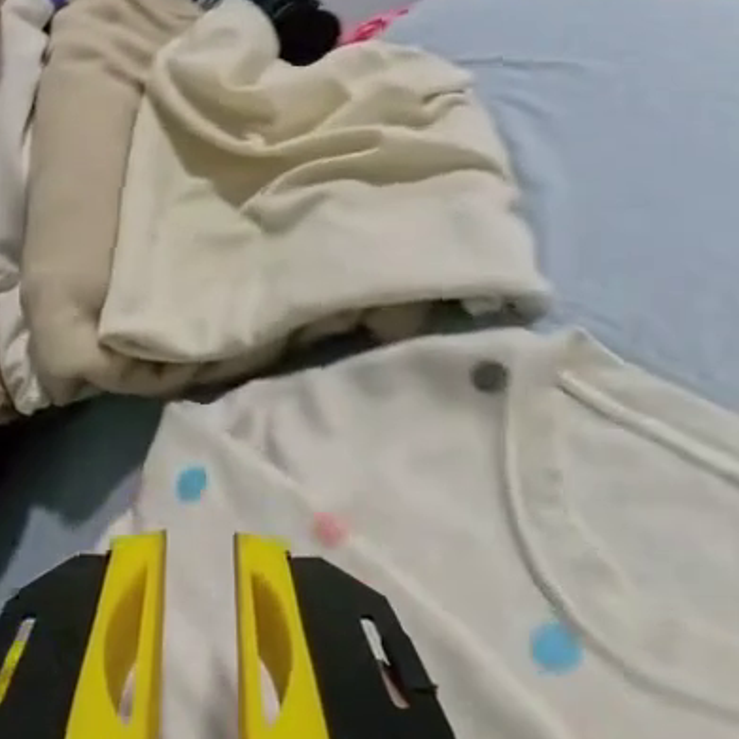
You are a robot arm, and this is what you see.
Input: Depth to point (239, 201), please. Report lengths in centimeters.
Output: 33.4cm.
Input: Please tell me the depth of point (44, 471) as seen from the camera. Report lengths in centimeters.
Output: 35.7cm.
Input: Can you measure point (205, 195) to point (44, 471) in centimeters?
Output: 24.1cm.
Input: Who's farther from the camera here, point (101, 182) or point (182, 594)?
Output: Point (101, 182).
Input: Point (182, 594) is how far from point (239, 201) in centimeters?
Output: 24.0cm.
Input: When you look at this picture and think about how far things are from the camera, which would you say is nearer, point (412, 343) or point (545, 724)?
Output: Point (545, 724).
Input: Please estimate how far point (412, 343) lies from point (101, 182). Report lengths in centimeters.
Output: 20.6cm.
